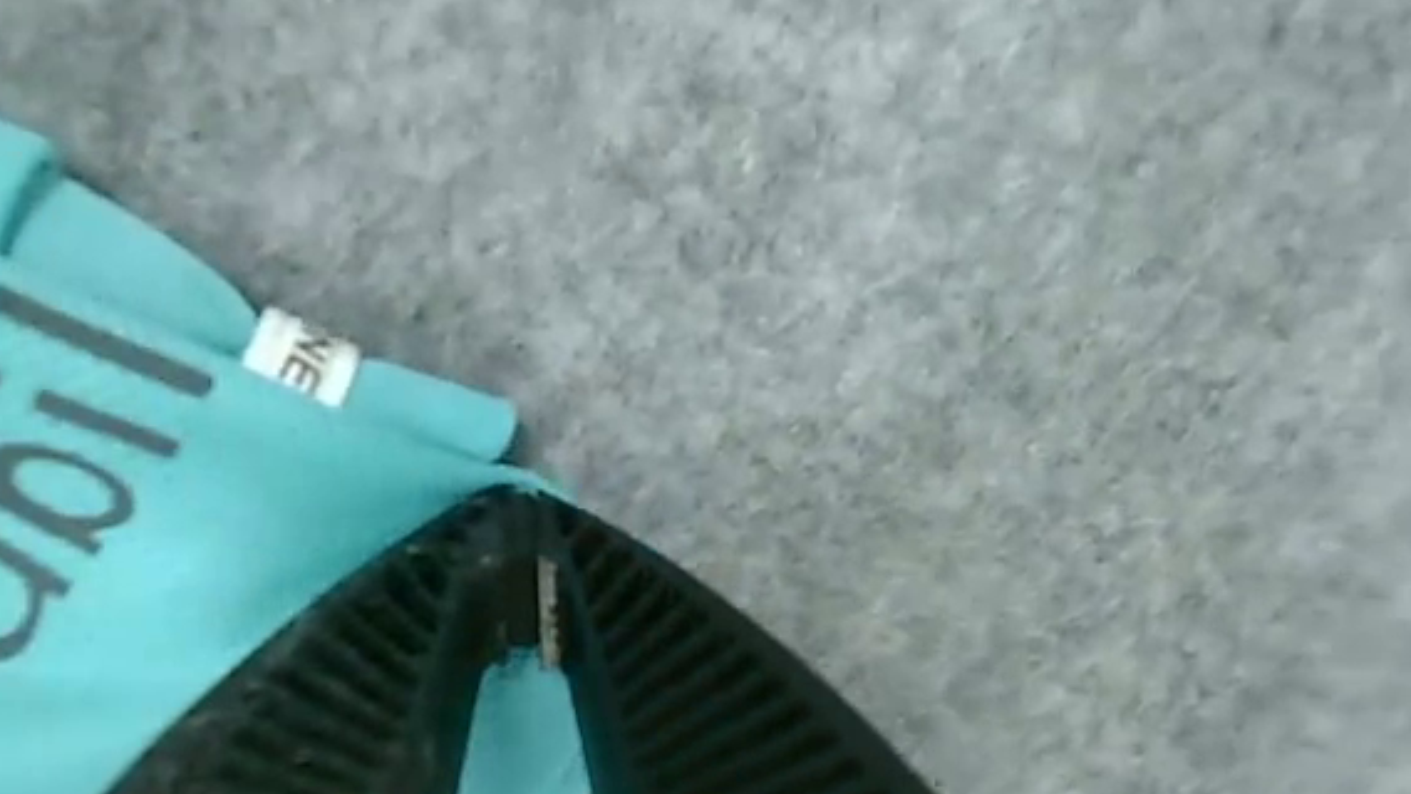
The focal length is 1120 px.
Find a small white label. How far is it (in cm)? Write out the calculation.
Pixel: (301, 356)
Opposite edges: (254, 334), (353, 380)
Apparent span = √((353 - 254)² + (380 - 334)²) = 109 px
True span ≈ 1.1 cm
Distance from the camera = focal length · true span / apparent span = 1120 · 1.1 / 109 = 11.3 cm
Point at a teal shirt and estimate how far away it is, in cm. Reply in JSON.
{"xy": [50, 542], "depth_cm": 11.9}
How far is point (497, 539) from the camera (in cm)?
11.8
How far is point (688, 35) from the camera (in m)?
0.120
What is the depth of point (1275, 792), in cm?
15.6
